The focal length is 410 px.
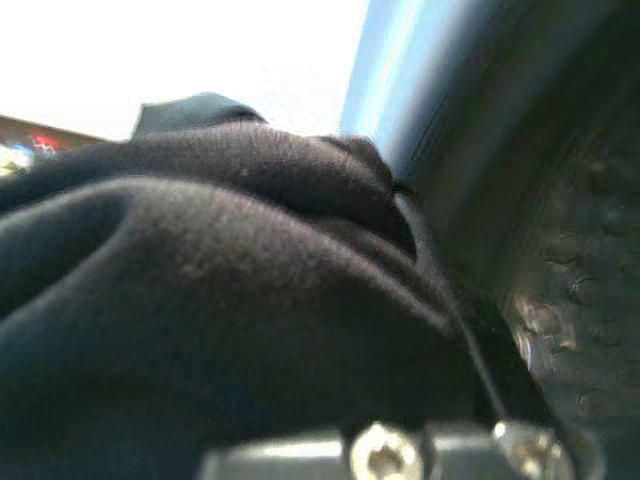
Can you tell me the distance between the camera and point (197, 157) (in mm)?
64

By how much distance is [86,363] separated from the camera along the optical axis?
0.063 metres

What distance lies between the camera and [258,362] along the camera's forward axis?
66 mm

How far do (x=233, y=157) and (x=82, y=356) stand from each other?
0.130 feet

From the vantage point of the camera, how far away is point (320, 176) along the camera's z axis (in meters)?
0.066

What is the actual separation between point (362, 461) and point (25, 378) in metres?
0.054

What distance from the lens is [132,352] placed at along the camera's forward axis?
6.4 cm

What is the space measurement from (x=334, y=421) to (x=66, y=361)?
0.044m

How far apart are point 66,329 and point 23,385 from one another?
1.1 cm

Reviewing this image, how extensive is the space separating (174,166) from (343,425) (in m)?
0.051

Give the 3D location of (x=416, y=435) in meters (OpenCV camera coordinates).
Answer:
(0.015, 0.031, 0.061)

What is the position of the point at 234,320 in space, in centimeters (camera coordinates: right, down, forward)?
(-1.4, 1.4, 6.5)

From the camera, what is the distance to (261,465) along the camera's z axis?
5.6 centimetres

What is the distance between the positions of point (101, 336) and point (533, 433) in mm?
71

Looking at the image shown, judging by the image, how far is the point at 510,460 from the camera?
5.9 centimetres

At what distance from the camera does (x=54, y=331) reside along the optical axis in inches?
2.49

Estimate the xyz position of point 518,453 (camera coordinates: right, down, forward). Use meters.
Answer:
(0.030, 0.033, 0.060)

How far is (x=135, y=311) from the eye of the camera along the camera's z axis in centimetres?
6.4
